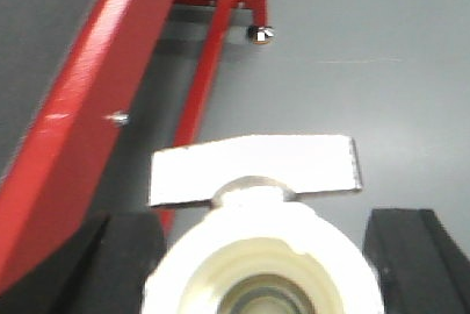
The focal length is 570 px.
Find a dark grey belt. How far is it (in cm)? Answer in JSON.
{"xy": [1, 6], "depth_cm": 55.3}
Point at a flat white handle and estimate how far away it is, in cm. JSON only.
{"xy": [255, 168], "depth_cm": 20.4}
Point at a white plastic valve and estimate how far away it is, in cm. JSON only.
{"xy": [258, 262], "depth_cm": 12.2}
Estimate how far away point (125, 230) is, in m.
0.114
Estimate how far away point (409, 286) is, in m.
0.095
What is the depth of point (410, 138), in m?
1.378
